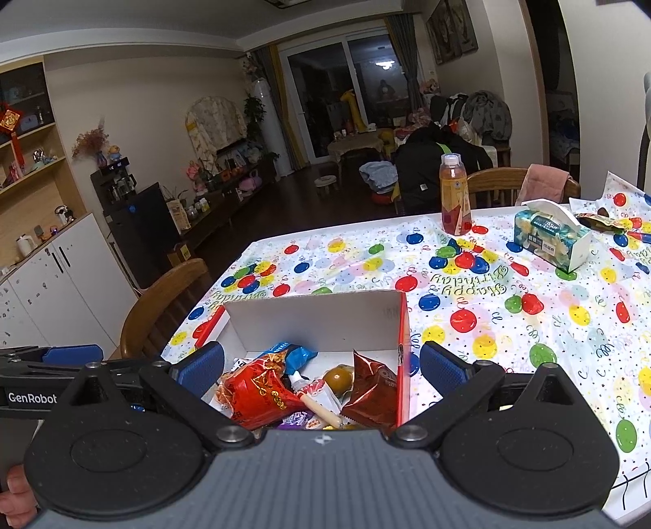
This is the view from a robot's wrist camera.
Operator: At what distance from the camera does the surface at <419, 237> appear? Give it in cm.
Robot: 68.7 cm
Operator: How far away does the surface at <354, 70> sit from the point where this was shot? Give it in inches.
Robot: 162.0 in
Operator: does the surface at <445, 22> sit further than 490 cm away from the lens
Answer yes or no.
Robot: no
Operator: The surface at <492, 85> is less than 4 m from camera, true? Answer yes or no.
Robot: yes
